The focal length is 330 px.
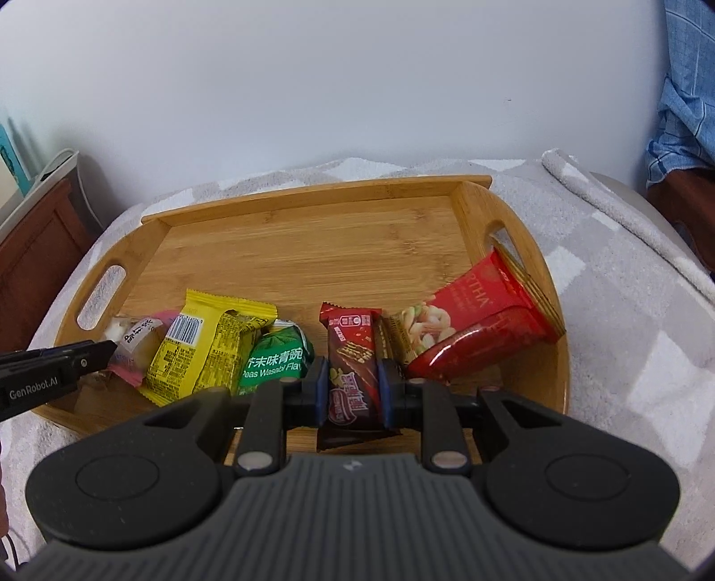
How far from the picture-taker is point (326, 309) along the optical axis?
198 millimetres

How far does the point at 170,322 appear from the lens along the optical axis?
7.93 inches

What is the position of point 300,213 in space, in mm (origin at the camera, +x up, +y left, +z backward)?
(67, 51, -304)

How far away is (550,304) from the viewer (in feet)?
0.49

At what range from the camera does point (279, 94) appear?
1.254 feet

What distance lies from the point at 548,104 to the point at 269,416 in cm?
49.4

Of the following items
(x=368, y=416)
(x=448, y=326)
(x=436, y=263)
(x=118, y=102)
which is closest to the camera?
(x=368, y=416)

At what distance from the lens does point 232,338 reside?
179 millimetres

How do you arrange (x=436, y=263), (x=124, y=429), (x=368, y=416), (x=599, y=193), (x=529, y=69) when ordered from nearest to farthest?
(x=124, y=429), (x=368, y=416), (x=436, y=263), (x=599, y=193), (x=529, y=69)

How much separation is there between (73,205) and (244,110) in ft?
1.29

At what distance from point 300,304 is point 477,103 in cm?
35.7

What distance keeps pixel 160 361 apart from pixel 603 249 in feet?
1.18

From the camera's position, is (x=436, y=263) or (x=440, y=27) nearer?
(x=436, y=263)

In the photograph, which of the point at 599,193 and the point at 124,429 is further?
the point at 599,193

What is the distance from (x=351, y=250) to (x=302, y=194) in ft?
0.29

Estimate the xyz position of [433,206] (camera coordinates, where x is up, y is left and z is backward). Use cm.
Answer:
(7.0, -7.0, -28.6)

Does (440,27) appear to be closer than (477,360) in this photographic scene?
No

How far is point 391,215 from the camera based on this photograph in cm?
28.4

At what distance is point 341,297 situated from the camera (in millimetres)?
224

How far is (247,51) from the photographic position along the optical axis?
1.102ft

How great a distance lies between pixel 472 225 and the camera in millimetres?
248

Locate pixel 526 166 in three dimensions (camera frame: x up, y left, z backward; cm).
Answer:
(15.7, -22.5, -37.6)

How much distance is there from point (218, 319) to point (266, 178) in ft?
0.96
